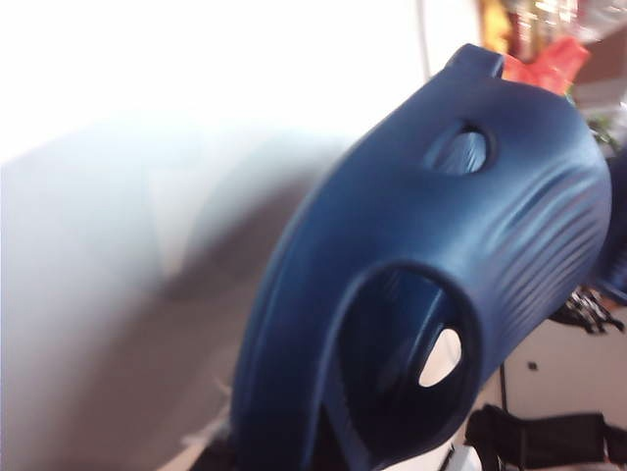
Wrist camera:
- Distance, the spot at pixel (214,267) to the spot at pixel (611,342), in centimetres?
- That's roughly 412.1cm.
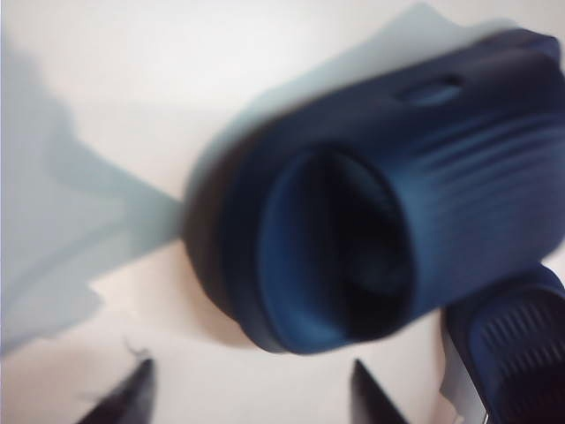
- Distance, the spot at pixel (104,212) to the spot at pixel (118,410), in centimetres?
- That's roughly 5.7cm.
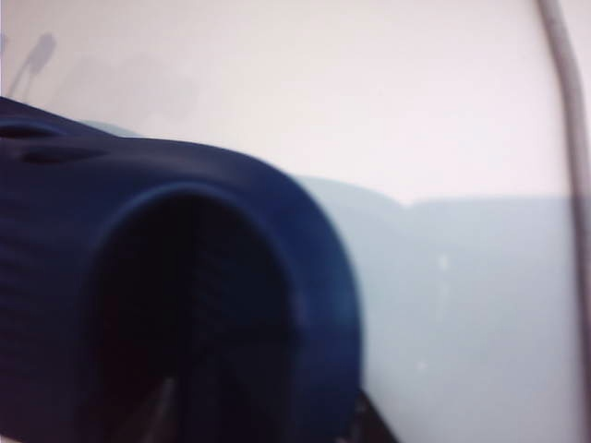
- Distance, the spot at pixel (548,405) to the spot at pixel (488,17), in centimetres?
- That's roughly 18.0cm.
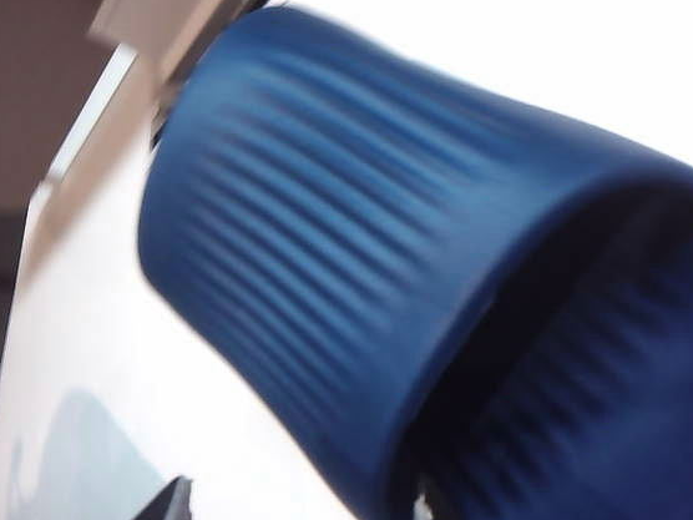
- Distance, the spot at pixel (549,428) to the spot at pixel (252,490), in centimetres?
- That's roughly 16.1cm.
